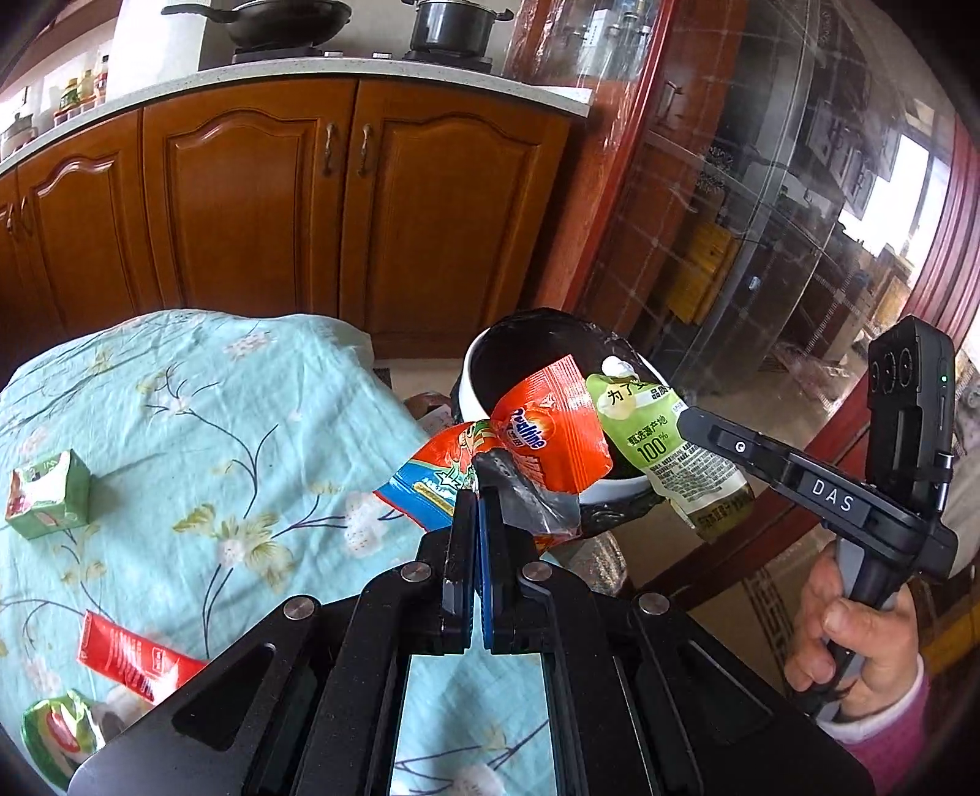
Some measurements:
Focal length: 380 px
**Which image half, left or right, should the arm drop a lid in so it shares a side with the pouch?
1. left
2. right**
2. right

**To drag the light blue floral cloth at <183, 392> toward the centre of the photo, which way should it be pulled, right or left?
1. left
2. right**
2. right

